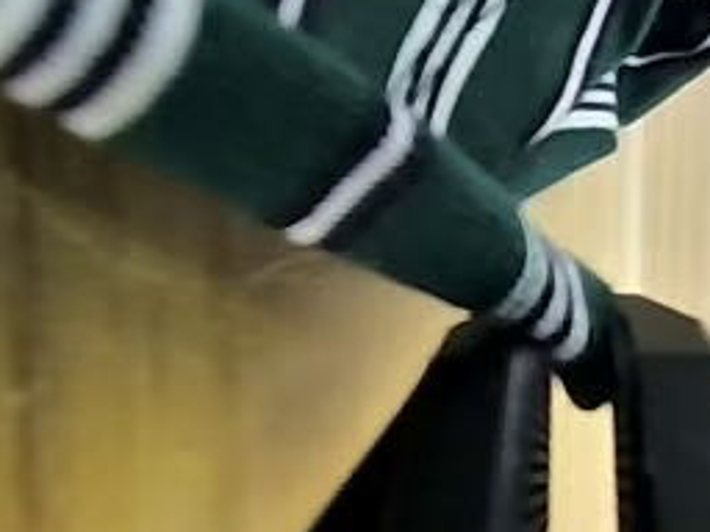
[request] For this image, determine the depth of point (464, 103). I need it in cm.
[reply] 11.8
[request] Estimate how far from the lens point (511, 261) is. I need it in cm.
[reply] 8.5
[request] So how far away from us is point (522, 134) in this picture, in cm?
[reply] 12.7
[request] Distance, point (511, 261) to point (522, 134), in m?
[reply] 0.047
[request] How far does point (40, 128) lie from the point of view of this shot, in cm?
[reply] 8.4
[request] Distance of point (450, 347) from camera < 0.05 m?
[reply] no
